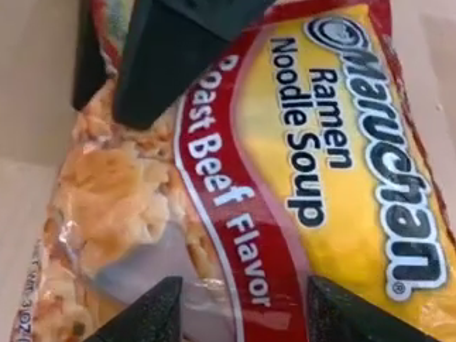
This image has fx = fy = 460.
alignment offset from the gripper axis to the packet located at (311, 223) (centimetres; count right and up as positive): (+1.8, +1.3)
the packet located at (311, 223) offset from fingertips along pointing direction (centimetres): 1.3
